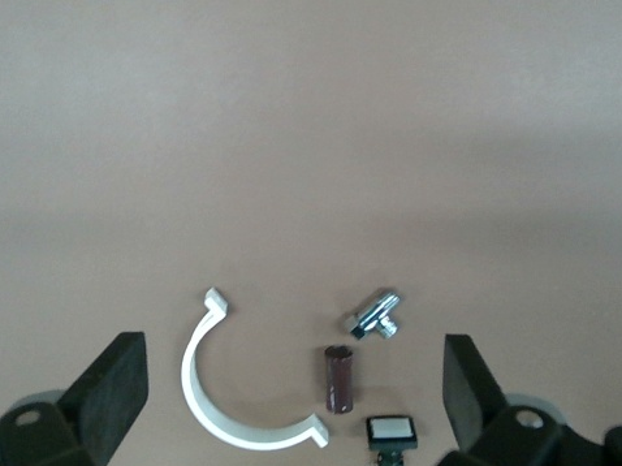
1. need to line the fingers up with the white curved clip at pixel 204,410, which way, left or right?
left
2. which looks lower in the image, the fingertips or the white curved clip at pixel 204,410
the white curved clip at pixel 204,410
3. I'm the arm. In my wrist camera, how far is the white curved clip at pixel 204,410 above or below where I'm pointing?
down by 8.4 inches
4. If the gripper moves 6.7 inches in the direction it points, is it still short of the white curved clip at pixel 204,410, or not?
yes
